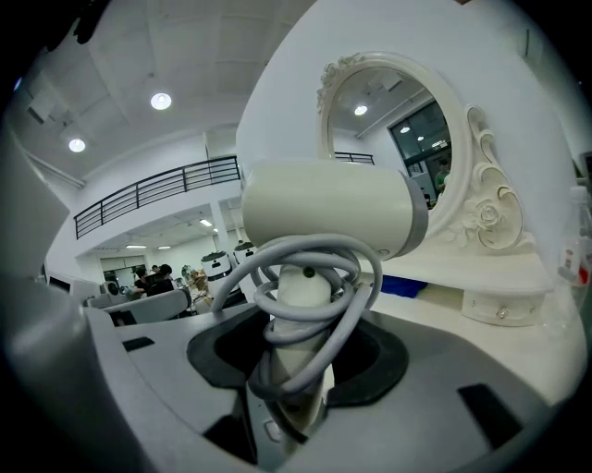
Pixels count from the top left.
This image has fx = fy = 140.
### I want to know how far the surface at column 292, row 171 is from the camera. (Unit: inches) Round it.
The depth is 3 in.

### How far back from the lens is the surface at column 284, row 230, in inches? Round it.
It's about 3 in away.

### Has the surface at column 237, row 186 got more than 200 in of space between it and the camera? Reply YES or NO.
NO.

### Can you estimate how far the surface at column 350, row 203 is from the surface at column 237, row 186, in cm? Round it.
Roughly 399 cm.

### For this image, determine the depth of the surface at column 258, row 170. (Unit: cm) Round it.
About 9 cm from the camera.

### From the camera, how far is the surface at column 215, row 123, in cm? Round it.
It's 320 cm away.

